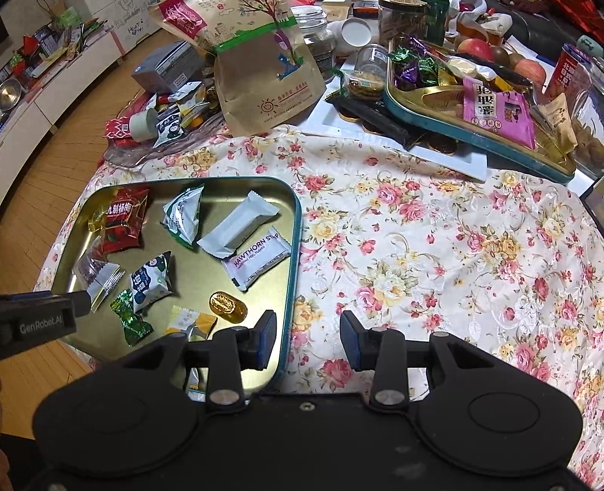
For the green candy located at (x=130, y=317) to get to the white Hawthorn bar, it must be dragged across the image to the right.
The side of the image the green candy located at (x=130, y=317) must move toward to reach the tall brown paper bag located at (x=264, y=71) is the right.
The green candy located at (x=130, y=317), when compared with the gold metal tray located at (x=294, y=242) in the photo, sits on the left.
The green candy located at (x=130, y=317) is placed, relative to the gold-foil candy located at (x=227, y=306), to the left in this shot.
